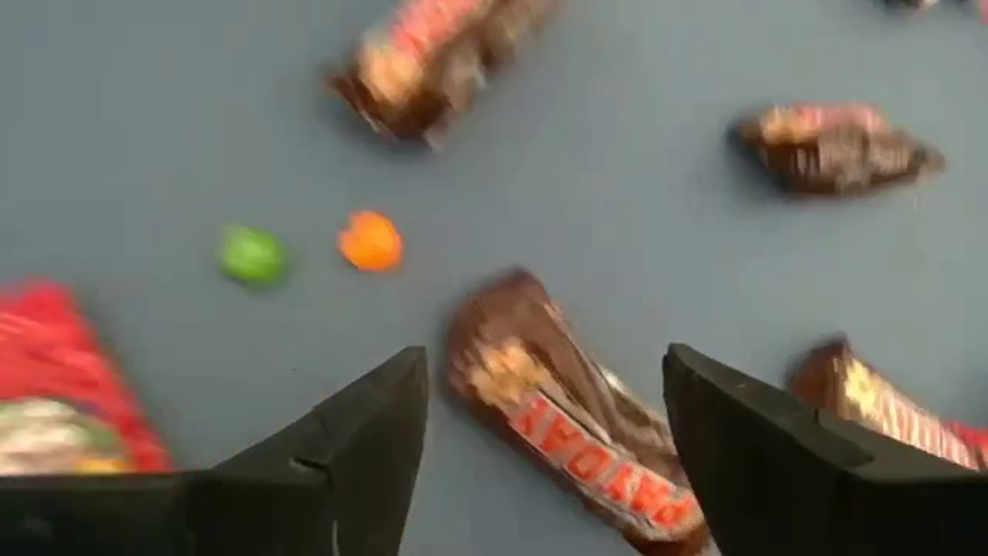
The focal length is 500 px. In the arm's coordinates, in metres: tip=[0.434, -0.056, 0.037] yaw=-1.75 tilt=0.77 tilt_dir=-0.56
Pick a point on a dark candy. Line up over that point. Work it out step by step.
Dark candy: pixel (564, 405)
Spot straight below the gripper: (513, 378)
Error right in the image ≈ 0.014 m
Error up in the image ≈ -0.007 m
Image right, in the arm's axes = (cos(yaw), sin(yaw)) = (cos(-1.75), sin(-1.75)) = (-0.178, -0.984)
Image up, in the arm's axes = (-sin(yaw), cos(yaw)) = (0.984, -0.178)
Move = error right × image right + error up × image up = 0.014 × (-0.178, -0.984) + (-0.007) × (0.984, -0.178) = (-0.009, -0.013) m
Goal = tip + move = (0.434, -0.056) + (-0.009, -0.013) = (0.425, -0.069) m
Length of the move = √((-0.009)² + (-0.013)²) = 0.016 m
Lined up to begin with (within 0.02 m)? 0.016 < 0.02, so yes
